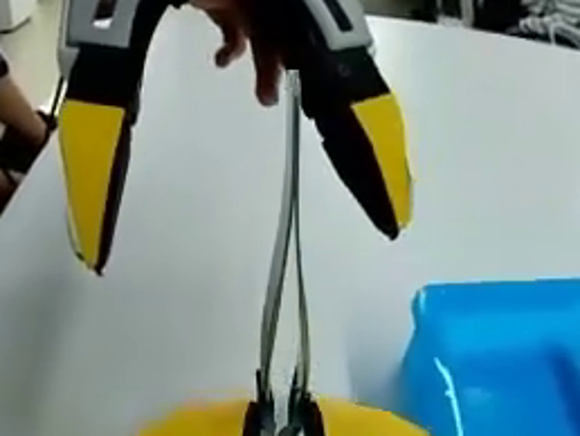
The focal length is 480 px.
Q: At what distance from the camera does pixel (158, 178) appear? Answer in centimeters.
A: I'd estimate 34 cm.
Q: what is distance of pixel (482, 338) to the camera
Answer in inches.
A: Maybe 9 in.
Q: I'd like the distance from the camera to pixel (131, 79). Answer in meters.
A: I'd estimate 0.14 m.
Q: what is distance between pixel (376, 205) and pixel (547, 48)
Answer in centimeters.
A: My estimate is 77 cm.
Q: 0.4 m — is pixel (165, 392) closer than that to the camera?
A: yes
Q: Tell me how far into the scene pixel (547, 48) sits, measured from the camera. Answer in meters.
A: Maybe 0.72 m.
